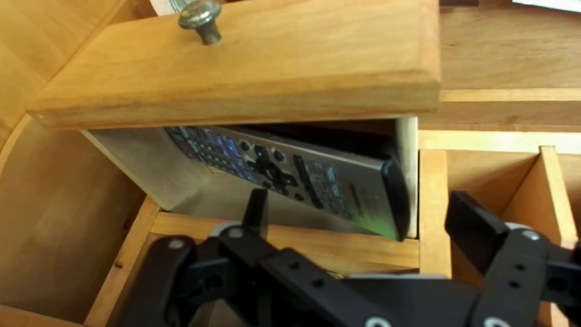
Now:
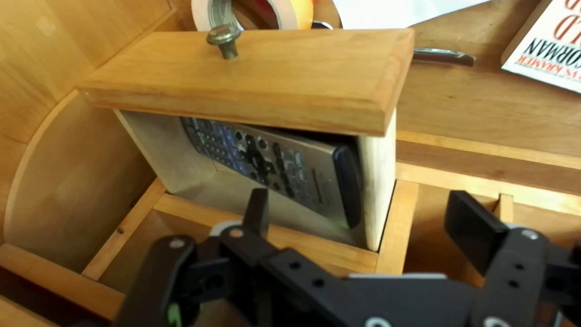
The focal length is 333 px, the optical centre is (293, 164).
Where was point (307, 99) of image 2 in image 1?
[331, 81]
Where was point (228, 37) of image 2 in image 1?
[206, 16]
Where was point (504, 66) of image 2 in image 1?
[514, 0]
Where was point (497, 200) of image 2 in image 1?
[538, 154]
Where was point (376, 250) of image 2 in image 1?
[416, 237]
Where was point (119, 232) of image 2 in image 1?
[117, 267]
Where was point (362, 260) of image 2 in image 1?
[402, 251]
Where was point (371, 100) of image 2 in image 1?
[419, 69]
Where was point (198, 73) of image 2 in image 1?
[177, 69]
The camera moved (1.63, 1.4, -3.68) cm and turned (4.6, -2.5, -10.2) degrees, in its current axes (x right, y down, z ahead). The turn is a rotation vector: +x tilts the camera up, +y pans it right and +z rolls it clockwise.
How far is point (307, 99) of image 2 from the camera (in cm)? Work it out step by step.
Match in image 1: (331, 81)
Lens distortion: small
With the camera's turn undone = (331, 81) rotated by (-4.6, 2.5, 10.2) degrees = (357, 117)
Parallax in x = 357 - 307 = 50 px
Pixels from centre = 357 - 293 = 64 px
Depth = (focal length * move right - pixels from centre * move ahead) / parallax = (333 * 1.63 - 64 * (-3.68)) / 50 = (542.79 - (-235.52)) / 50 = 778.31 / 50 = 15.6 cm
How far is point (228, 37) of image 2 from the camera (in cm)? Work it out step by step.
Match in image 1: (206, 16)
Lens distortion: small
With the camera's turn undone = (206, 16) rotated by (-4.6, 2.5, 10.2) degrees = (248, 37)
Parallax in x = 248 - 228 = 20 px
Pixels from centre = 248 - 293 = -45 px
Depth = (focal length * move right - pixels from centre * move ahead) / parallax = (333 * 1.63 - (-45) * (-3.68)) / 20 = (542.79 - 165.6) / 20 = 377.19 / 20 = 18.9 cm
